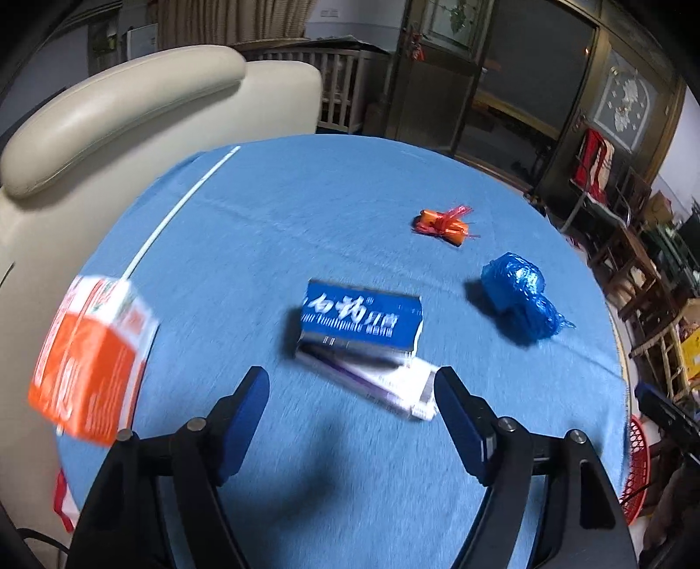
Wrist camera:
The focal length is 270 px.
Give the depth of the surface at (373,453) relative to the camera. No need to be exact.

Roughly 173 millimetres.

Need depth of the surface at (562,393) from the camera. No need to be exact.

Roughly 213 millimetres.

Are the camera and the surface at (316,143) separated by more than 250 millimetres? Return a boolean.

True

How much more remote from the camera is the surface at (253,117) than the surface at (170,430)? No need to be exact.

Roughly 337 millimetres.

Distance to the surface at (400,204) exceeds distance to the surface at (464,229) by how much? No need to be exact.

Roughly 51 millimetres.

